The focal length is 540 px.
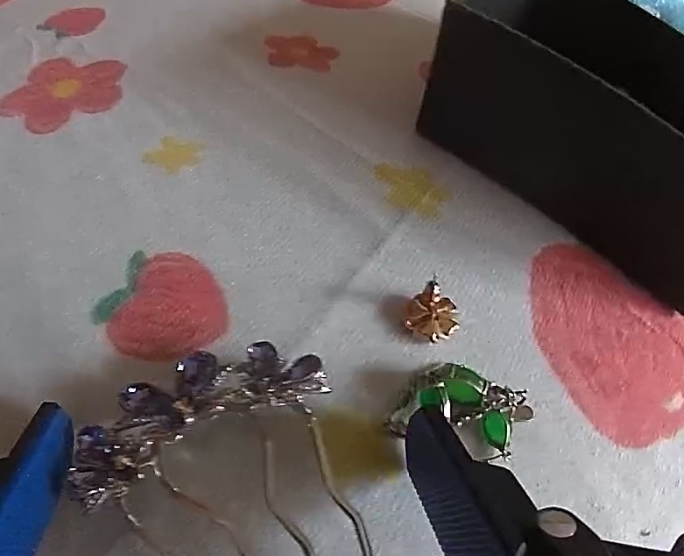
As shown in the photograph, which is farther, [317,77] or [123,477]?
[317,77]

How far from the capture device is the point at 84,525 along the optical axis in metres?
0.100

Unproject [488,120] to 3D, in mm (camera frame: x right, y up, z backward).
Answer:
(52, 54, -178)

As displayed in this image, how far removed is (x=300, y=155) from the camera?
183mm

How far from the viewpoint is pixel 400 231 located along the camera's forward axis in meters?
0.169

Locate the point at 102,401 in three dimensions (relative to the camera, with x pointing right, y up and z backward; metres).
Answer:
(-0.057, -0.030, -0.118)

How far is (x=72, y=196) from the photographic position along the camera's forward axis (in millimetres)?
155

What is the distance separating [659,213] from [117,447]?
6.74 inches

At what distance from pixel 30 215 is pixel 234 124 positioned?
80mm

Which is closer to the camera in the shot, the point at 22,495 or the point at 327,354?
the point at 22,495

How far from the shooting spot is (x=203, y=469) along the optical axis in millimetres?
114

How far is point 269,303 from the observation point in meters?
0.145

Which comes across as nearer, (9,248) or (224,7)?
(9,248)

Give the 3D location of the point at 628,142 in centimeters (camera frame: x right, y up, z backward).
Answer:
(9.2, 4.1, -14.9)

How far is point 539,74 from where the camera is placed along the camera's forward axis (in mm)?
155

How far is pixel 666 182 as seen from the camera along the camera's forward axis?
0.147 m

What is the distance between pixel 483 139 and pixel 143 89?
132 millimetres

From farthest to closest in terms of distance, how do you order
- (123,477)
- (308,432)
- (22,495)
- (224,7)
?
(224,7) > (308,432) > (123,477) > (22,495)

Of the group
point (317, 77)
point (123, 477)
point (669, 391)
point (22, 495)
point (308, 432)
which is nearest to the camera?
point (22, 495)

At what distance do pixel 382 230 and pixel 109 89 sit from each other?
0.403 feet

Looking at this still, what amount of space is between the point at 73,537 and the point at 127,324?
2.26 inches

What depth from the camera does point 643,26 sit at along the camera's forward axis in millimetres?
216

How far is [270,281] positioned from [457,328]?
53 millimetres
